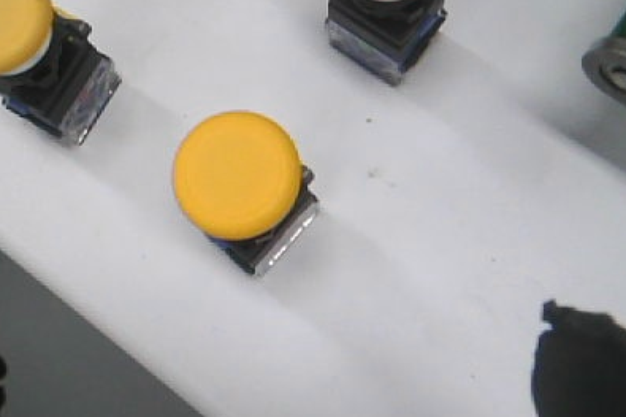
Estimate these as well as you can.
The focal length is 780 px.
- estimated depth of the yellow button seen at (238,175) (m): 0.225
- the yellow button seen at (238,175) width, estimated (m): 0.037
